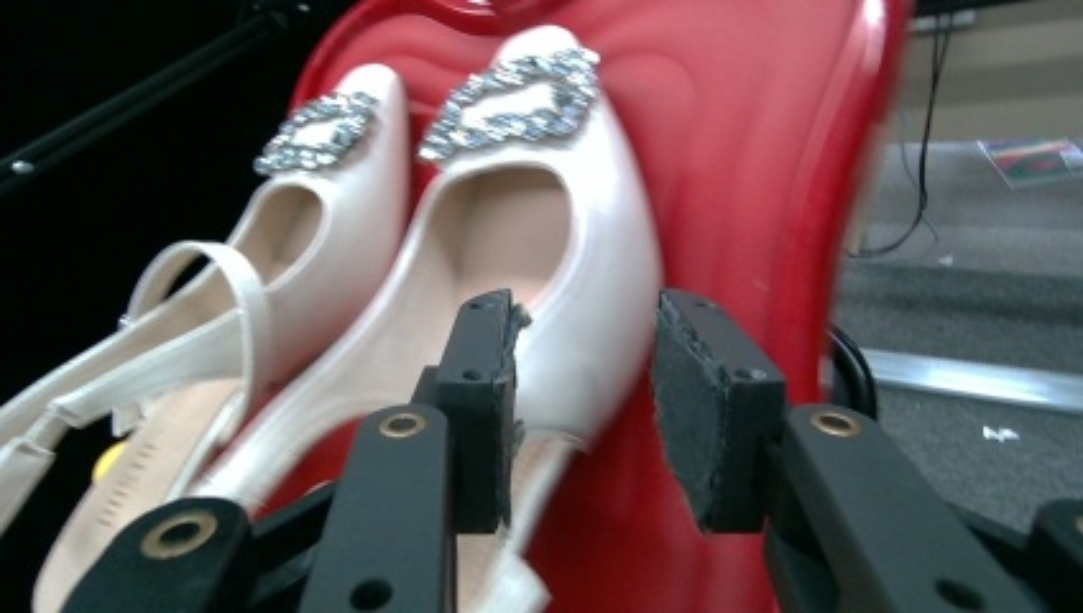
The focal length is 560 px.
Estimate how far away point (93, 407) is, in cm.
16.8
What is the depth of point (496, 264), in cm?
19.0
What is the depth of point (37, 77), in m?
0.882
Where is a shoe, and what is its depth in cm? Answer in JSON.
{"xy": [205, 353], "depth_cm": 17.7}
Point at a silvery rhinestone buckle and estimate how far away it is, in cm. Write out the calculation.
Pixel: (343, 111)
Edge pixels: (283, 170), (360, 92)
Apparent size = √((360 - 283)² + (170 - 92)²) = 110 px
Actual size ≈ 4.4 cm
Depth = focal length · actual size / apparent size = 560 · 4.4 / 110 = 22.4 cm
